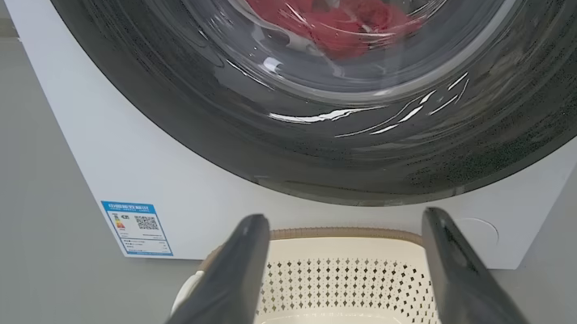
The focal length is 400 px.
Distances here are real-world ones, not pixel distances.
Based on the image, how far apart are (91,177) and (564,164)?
1.768ft

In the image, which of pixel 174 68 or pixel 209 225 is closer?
pixel 174 68

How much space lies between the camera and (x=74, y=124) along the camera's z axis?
444 mm

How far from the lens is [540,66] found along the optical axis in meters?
0.296

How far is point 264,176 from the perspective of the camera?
0.416 metres

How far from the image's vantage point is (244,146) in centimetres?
39.6

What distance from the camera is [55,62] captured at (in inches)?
15.62

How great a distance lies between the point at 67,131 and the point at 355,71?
12.07 inches

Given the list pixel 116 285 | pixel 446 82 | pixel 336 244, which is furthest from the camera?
pixel 116 285

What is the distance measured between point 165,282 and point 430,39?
1.531 feet

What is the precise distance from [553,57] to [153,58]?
33.2cm

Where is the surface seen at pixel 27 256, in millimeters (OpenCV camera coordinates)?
(-369, 135, 626)

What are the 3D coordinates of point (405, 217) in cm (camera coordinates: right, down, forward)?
(14.8, 7.2, 48.5)

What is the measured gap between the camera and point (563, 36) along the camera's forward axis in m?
0.277

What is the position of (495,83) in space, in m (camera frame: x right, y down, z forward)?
(0.181, -0.068, 0.320)

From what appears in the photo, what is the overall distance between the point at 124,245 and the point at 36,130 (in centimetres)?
40.9

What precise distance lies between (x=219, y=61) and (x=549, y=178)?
0.384 meters

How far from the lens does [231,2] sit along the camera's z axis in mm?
408

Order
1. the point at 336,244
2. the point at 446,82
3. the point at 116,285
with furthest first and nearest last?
the point at 116,285 → the point at 336,244 → the point at 446,82

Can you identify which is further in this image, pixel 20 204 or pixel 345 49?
pixel 20 204

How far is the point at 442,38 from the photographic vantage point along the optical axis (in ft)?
1.163

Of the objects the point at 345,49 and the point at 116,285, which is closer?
the point at 345,49

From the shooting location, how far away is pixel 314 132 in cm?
37.9
